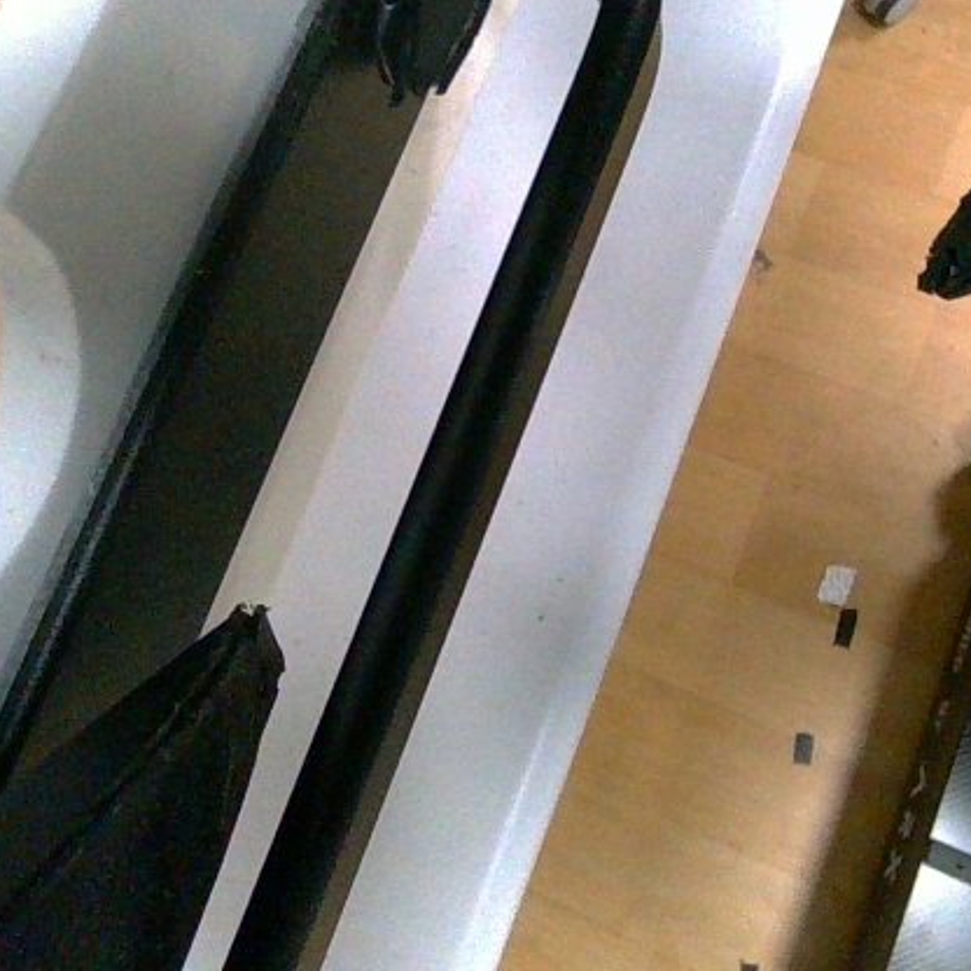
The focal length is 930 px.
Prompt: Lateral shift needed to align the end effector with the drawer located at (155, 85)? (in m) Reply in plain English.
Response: Relative to the jaws, the side-to-side position of the drawer located at (155, 85) is 0.042 metres left.

